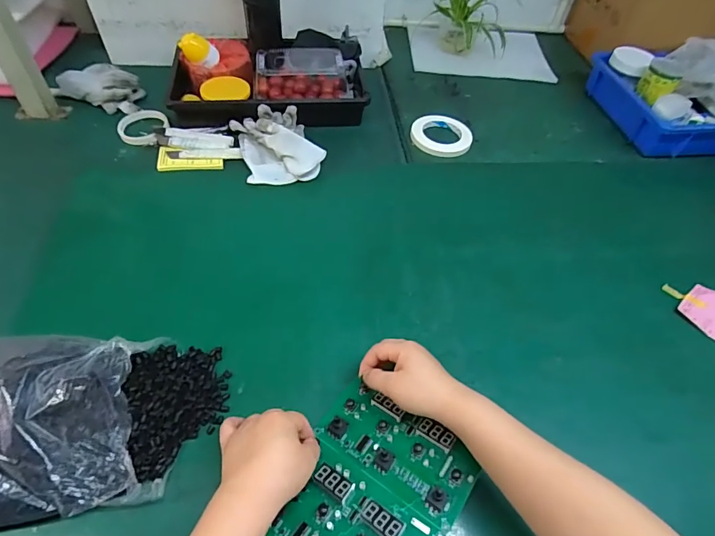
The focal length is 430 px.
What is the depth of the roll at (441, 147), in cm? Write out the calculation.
Edge pixels: (410, 129), (472, 142)
True span ≈ 12.2 cm
Span in the image = √((472 − 410)² + (142 − 129)²) = 63 px
Depth = focal length × true span / span in the image = 430 × 12.2 / 63 = 83.3 cm
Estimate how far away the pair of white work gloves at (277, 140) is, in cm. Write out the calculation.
Edge pixels: (240, 151), (326, 151)
True span ≈ 15.1 cm
Span in the image = 326 − 240 = 86 px
Depth = focal length × true span / span in the image = 430 × 15.1 / 86 = 75.5 cm
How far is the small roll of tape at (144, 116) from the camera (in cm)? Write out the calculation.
Edge pixels: (116, 126), (169, 126)
True span ≈ 9.6 cm
Span in the image = 169 − 116 = 53 px
Depth = focal length × true span / span in the image = 430 × 9.6 / 53 = 77.9 cm
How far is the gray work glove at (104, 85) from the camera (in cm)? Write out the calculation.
Edge pixels: (55, 79), (139, 107)
True span ≈ 17.2 cm
Span in the image = √((139 − 55)² + (107 − 79)²) = 89 px
Depth = focal length × true span / span in the image = 430 × 17.2 / 89 = 83.1 cm
